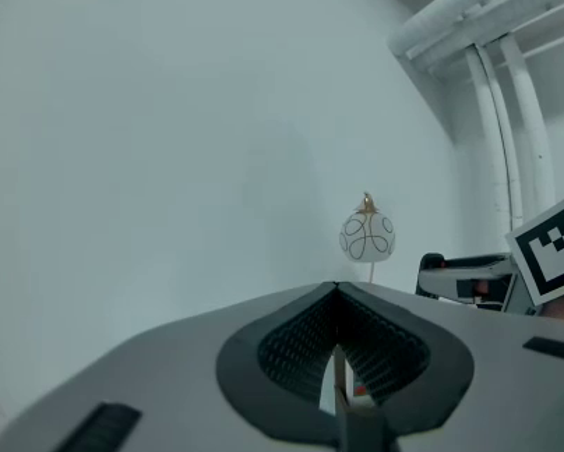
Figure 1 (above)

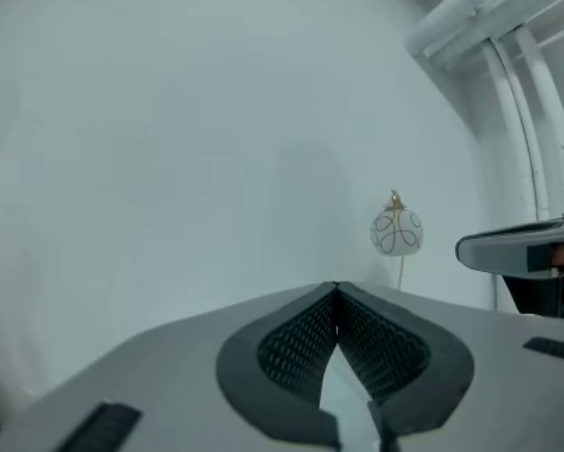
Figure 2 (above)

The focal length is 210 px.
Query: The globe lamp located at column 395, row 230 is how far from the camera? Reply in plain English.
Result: The globe lamp located at column 395, row 230 appears at a camera distance of 16.7 in.
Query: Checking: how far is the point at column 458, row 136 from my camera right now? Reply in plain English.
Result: Looking through the camera, the point at column 458, row 136 is about 30.5 in away.
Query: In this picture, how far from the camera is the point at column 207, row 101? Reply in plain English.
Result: From where the picture was taken, the point at column 207, row 101 is about 22.0 in away.
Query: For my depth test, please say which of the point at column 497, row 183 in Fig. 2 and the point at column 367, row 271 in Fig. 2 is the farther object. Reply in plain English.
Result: Of the point at column 497, row 183 in Fig. 2 and the point at column 367, row 271 in Fig. 2, the more remote from the camera is the point at column 497, row 183 in Fig. 2.
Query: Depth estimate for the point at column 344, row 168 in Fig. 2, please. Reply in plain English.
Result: By my estimate, the point at column 344, row 168 in Fig. 2 is 25.5 in from the camera.
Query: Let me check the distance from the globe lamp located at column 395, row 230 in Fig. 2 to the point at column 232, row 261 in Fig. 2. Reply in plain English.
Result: The straight-line distance between the globe lamp located at column 395, row 230 in Fig. 2 and the point at column 232, row 261 in Fig. 2 is 16.6 in.
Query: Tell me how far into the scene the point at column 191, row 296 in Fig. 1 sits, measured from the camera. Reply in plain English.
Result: The point at column 191, row 296 in Fig. 1 lies at roughly 21.1 in from the camera.
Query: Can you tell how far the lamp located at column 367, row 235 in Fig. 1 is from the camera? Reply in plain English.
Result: By my estimate, the lamp located at column 367, row 235 in Fig. 1 is 16.4 in from the camera.
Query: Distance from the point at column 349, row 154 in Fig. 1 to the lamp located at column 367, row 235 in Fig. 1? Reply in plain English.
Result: Between the lamp located at column 367, row 235 in Fig. 1 and the point at column 349, row 154 in Fig. 1, the distance is 14.6 in.
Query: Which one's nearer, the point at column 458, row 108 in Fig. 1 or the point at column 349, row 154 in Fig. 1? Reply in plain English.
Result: In the comparison between the point at column 458, row 108 in Fig. 1 and the point at column 349, row 154 in Fig. 1, the closer to the camera is the point at column 349, row 154 in Fig. 1.
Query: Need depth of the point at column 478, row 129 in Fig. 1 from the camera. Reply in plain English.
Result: The distance from the camera to the point at column 478, row 129 in Fig. 1 is 30.8 in.
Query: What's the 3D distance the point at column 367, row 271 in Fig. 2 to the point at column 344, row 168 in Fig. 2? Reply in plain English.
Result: The point at column 344, row 168 in Fig. 2 lies at a distance from the point at column 367, row 271 in Fig. 2 of about 14.0 in.
